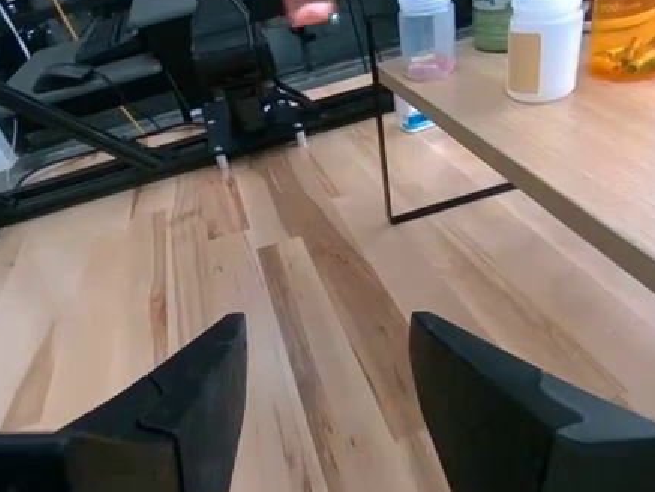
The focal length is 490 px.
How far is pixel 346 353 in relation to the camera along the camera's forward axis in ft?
1.122

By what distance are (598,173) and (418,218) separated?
258mm

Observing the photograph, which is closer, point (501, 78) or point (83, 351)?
point (501, 78)

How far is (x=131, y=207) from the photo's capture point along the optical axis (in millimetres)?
584

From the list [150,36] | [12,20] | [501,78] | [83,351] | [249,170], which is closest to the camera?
[501,78]

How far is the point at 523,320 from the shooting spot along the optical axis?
34.2 centimetres

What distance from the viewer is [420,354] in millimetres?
99

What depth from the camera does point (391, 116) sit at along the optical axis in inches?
25.66

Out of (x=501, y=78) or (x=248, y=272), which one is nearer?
(x=501, y=78)

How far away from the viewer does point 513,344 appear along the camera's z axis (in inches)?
12.84

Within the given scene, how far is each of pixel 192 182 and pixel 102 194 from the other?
0.413 feet

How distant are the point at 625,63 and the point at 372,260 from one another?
224 millimetres

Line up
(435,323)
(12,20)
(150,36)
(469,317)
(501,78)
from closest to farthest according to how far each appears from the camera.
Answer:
1. (435,323)
2. (501,78)
3. (469,317)
4. (150,36)
5. (12,20)

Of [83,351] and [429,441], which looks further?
[83,351]

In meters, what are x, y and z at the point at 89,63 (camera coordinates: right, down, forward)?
(-0.516, -0.394, 1.013)

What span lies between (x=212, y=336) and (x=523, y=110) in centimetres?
23.1

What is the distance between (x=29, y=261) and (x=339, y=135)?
0.407m

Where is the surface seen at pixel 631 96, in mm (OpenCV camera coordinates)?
(150, -74, 252)

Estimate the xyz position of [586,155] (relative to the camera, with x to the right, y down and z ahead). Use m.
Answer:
(0.110, -0.039, 0.217)

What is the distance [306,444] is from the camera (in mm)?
290

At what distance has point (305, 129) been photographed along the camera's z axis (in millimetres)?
659

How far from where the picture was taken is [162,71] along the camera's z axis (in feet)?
3.151

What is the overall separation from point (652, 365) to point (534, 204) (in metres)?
0.185
